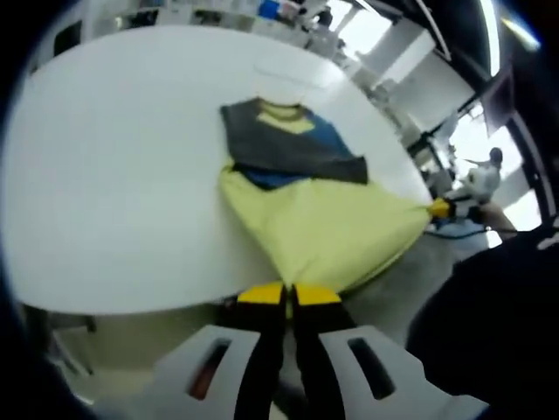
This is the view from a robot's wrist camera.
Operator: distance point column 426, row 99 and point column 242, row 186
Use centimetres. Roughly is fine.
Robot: 507 centimetres.
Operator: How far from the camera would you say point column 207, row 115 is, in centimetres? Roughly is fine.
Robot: 31 centimetres.
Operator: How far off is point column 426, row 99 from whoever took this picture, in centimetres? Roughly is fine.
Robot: 298 centimetres.
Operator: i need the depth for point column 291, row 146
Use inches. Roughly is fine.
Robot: 14 inches.
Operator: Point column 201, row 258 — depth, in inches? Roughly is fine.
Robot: 8 inches.
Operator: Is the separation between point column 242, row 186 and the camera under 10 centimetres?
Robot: No.
